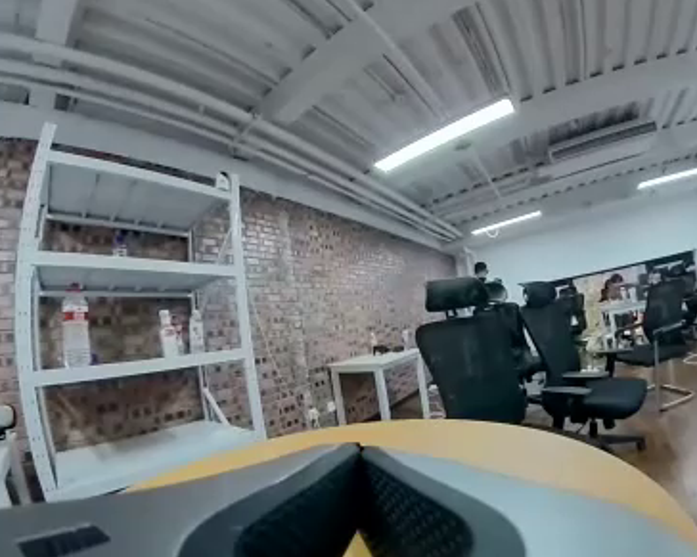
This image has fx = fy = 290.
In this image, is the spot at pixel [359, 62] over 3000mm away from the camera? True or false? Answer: False.
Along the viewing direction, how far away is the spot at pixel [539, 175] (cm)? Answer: Around 304.4cm.
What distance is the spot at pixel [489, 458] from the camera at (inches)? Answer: Around 17.9in.
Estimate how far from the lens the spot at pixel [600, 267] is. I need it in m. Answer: Around 3.253m.
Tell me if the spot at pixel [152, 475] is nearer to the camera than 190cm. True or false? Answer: True.
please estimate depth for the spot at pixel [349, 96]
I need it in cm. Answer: Around 219.6cm.
